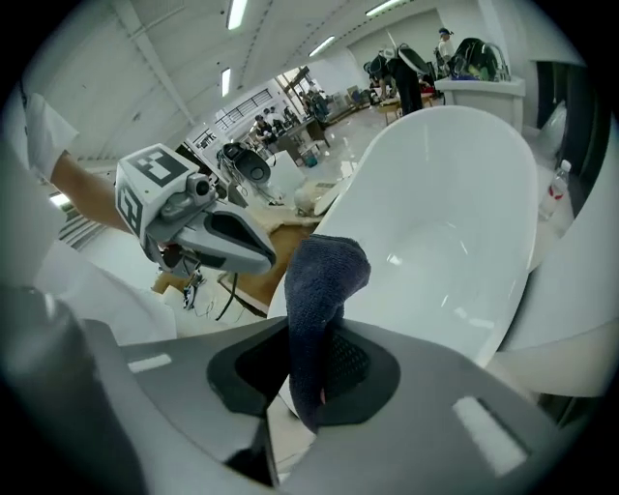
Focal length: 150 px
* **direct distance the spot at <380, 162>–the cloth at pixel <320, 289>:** 0.759 m
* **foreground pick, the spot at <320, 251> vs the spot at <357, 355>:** the spot at <357, 355>
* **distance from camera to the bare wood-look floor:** not in the image
